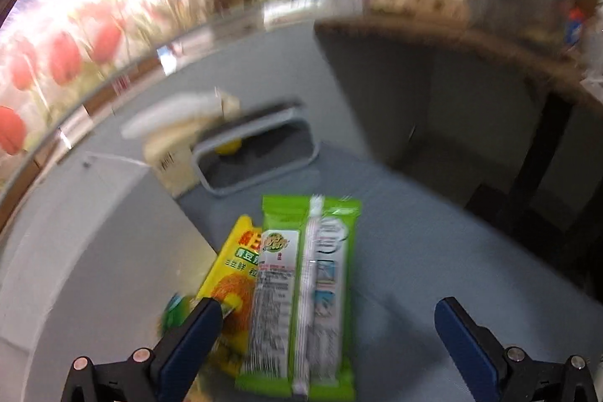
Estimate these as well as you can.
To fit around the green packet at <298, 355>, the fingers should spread 6.7 centimeters.
